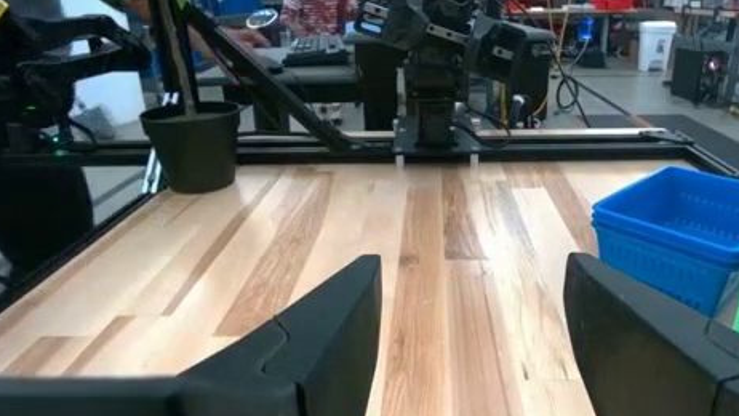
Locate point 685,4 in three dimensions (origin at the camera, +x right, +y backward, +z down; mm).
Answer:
(2329, -3522, -1504)

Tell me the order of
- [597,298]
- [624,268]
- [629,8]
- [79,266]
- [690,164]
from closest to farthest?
[597,298] < [624,268] < [79,266] < [690,164] < [629,8]

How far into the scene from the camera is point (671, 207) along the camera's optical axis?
1.626ft

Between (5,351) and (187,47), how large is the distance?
1.447 feet

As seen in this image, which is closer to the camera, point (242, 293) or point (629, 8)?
point (242, 293)

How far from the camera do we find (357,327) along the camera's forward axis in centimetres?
8.1

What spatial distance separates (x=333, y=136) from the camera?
79.2cm

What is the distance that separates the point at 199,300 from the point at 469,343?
23.1cm

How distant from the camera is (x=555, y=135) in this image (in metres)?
0.79

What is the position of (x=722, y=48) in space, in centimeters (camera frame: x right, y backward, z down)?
(249.9, -336.6, -112.7)

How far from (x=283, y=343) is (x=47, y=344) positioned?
1.406ft

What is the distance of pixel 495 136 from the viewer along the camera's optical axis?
2.593ft

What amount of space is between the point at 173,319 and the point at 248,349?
40.2cm

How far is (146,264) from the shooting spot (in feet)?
1.70

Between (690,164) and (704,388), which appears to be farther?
(690,164)

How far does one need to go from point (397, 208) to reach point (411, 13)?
0.704ft

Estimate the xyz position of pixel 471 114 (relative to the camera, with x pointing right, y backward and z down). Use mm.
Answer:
(166, -820, -151)

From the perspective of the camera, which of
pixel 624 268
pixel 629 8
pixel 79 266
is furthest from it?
pixel 629 8

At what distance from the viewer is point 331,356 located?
68 millimetres

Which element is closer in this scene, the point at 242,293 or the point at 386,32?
the point at 242,293

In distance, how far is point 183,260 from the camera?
0.52 m

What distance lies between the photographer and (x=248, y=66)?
800mm

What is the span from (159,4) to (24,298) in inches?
15.01
